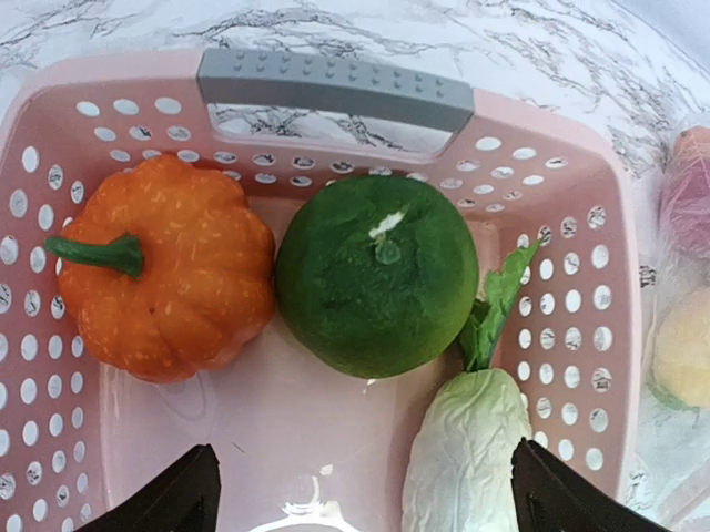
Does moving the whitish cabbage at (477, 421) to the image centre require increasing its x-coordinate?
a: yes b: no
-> b
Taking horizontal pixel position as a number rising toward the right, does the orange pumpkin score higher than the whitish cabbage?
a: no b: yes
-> a
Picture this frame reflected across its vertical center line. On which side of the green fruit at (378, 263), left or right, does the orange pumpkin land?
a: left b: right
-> b
